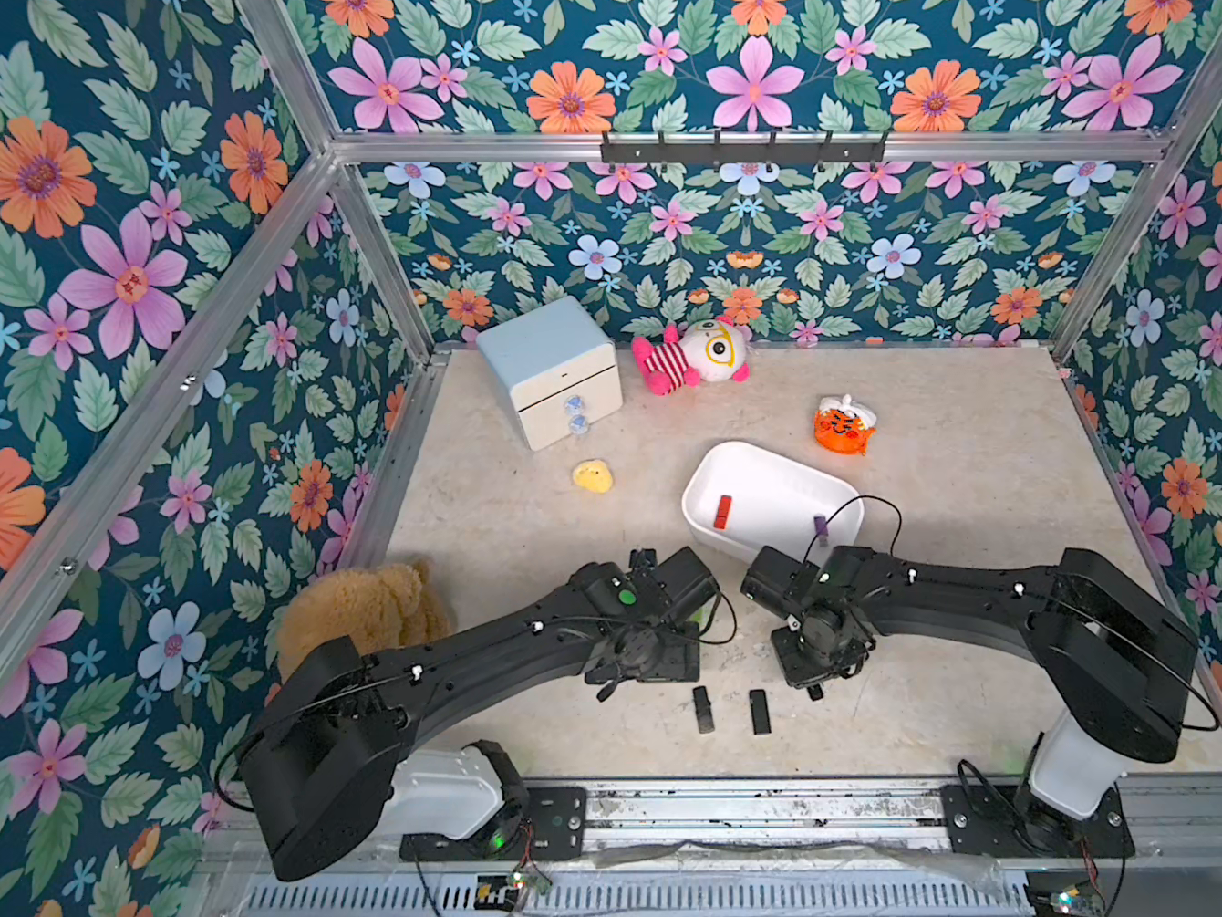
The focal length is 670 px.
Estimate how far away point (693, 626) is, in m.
0.777
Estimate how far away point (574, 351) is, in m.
1.016
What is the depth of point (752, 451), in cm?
100.9
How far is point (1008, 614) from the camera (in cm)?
50.0
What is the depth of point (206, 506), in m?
0.758
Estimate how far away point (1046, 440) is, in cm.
110.2
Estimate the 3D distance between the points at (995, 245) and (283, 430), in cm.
111.0
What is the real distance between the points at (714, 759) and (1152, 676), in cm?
50.8
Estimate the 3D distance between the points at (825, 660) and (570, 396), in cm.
53.4
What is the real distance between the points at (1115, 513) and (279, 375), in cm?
121.7
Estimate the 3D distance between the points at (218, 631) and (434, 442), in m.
0.402
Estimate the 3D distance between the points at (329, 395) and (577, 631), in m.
0.680
